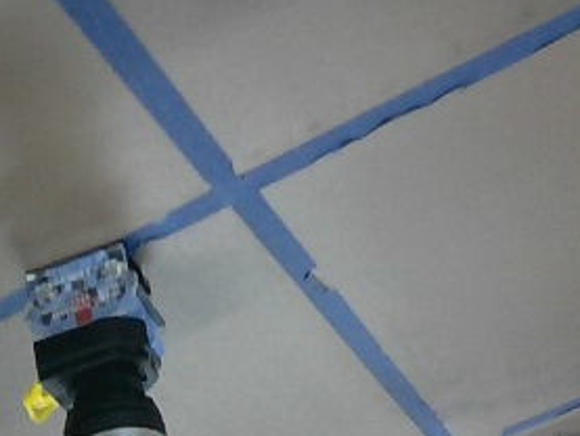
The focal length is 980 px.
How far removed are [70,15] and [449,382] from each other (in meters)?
0.25

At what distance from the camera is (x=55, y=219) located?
280mm

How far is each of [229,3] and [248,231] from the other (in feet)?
0.30

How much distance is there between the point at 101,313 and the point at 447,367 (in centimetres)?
17.6

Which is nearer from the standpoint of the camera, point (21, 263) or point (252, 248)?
point (21, 263)

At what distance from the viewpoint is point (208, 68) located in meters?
0.25

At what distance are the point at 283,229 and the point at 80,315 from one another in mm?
70

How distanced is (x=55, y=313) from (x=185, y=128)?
0.07m

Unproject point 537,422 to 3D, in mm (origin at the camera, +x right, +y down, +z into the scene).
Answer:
(113, 95, 470)

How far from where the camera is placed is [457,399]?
0.43m

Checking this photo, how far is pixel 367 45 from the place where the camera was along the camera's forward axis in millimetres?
258

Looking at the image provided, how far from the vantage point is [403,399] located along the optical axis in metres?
0.42

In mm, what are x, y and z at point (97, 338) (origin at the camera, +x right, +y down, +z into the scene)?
(-55, 35, 277)

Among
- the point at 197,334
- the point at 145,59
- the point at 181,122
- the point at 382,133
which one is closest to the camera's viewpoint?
the point at 145,59

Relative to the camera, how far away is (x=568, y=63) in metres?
0.28

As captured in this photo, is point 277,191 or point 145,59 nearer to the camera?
point 145,59

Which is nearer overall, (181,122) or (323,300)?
(181,122)

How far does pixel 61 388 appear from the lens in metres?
0.28

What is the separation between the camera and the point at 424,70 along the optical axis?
27.1 centimetres

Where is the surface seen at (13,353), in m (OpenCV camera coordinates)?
(-0.094, 0.046, 0.326)

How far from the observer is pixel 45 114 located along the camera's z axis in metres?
0.25

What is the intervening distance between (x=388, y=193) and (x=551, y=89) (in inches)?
2.23

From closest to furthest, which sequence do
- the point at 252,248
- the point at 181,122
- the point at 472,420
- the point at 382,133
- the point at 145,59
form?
the point at 145,59 < the point at 181,122 < the point at 382,133 < the point at 252,248 < the point at 472,420
